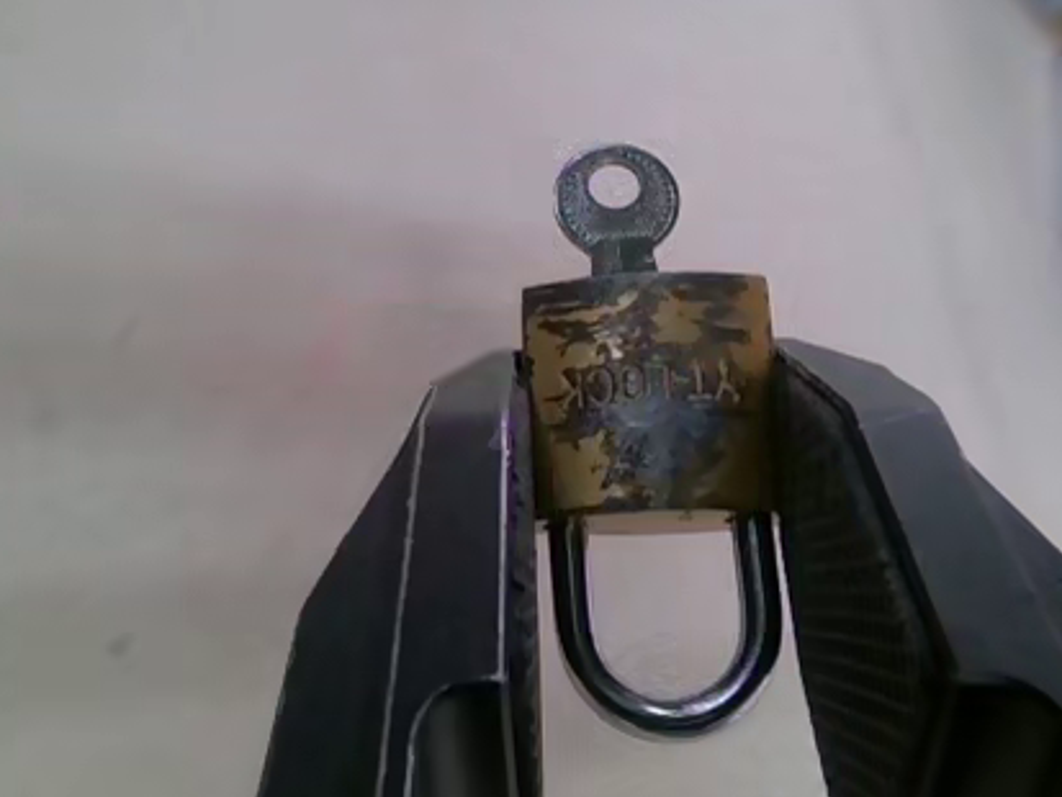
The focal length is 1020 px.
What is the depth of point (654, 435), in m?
0.090
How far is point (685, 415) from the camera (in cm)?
9.0
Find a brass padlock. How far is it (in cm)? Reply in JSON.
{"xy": [651, 363], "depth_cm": 9.1}
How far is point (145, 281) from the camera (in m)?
0.135
